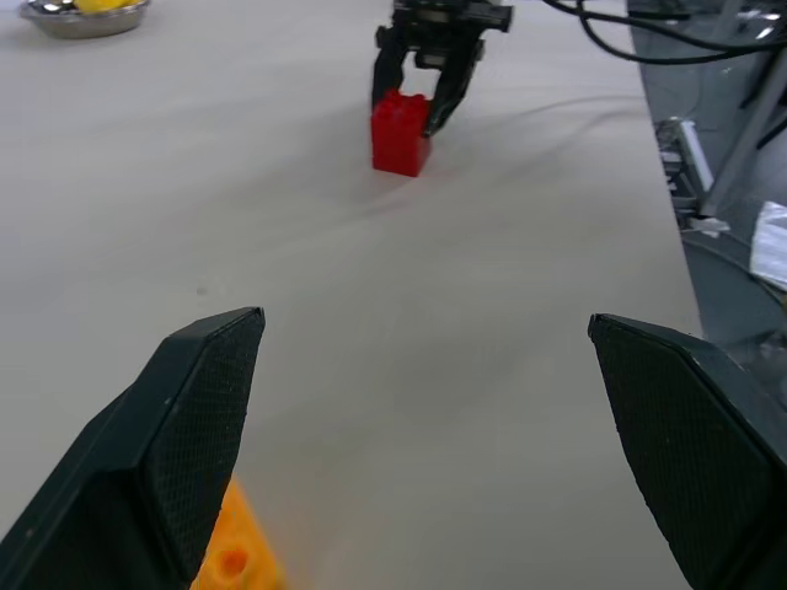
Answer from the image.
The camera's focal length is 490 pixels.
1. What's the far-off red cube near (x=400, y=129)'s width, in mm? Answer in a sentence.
Side to side, the width of the far-off red cube near (x=400, y=129) is about 34 millimetres.
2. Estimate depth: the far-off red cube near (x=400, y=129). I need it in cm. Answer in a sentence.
Relative to the camera, the far-off red cube near (x=400, y=129) sits at a depth of 30.4 centimetres.
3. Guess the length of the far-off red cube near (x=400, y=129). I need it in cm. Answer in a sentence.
The actual length of the far-off red cube near (x=400, y=129) is close to 5.4 centimetres.
